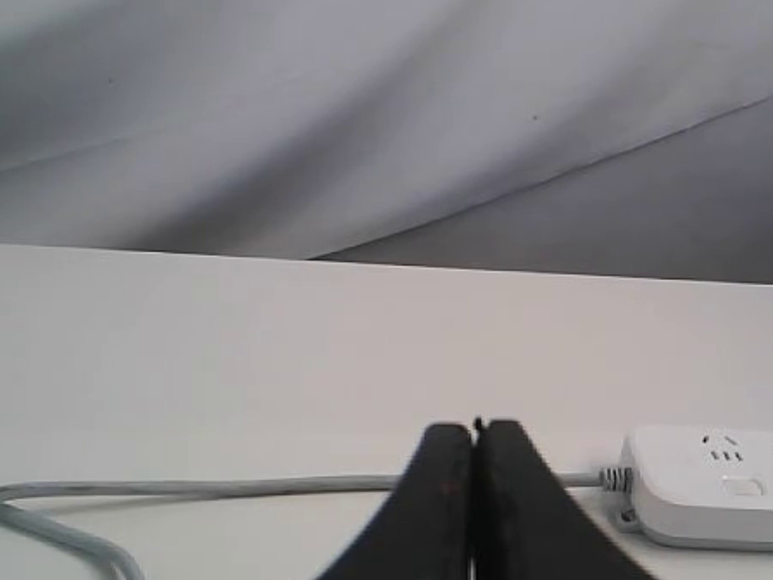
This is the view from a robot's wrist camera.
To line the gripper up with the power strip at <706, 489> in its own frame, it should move 4.6 inches to the right and 6.5 inches down.
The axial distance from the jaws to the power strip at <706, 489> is 10.0 inches.
